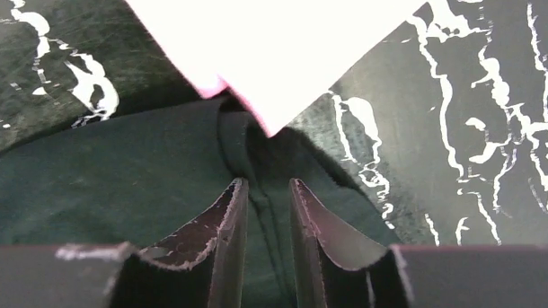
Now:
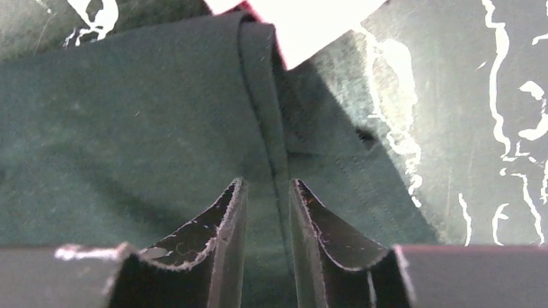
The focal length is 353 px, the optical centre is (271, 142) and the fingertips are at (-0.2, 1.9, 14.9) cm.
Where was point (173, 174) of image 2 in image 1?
[170, 225]
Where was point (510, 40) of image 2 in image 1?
[453, 87]
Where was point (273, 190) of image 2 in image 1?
[260, 227]
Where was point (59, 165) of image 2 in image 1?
[68, 230]
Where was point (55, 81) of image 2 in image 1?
[60, 162]
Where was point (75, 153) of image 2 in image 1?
[81, 217]
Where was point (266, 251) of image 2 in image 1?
[260, 279]
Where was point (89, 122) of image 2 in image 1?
[92, 191]
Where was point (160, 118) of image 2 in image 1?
[155, 183]
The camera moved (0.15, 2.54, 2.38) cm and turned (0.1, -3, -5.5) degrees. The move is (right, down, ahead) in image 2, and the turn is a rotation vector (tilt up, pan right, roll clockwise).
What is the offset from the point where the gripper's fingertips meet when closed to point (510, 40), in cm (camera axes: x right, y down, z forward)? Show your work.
In image 1: (453, 87)
Lens distortion: small
With the camera's turn undone = (453, 87) rotated by (-0.1, 3, 5.5) degrees = (482, 105)
Parallax in y = 105 - 40 = 65 px
Pixels from centre = 105 - 142 = -37 px
Depth = (focal length · move down - pixels from centre · move ahead) / parallax = (353 · 2.54 - (-37) · 2.38) / 65 = (896.62 - (-88.06)) / 65 = 984.68 / 65 = 15.1 cm
Right of the camera ≈ 10.4 cm
Down from the camera ≈ -4.4 cm
Offset = (right, down, depth) - fingertips = (10.4, -4.4, 15.1) - (-0.2, 1.9, 14.9) = (10.6, -6.3, 0.2) cm
Between the fingers? no
